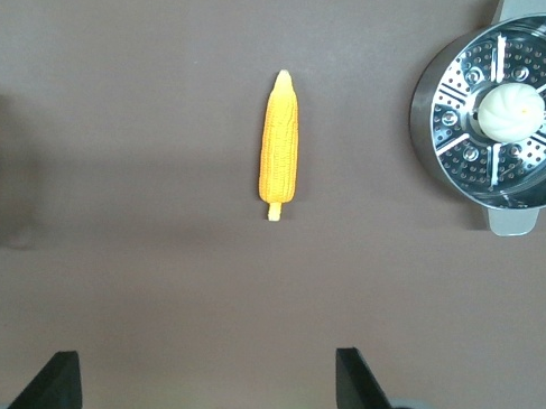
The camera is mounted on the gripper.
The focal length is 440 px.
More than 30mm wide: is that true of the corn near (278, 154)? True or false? True.
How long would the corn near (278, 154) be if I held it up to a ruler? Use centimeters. Approximately 20.7cm.
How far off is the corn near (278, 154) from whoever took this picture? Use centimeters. Approximately 57.9cm.
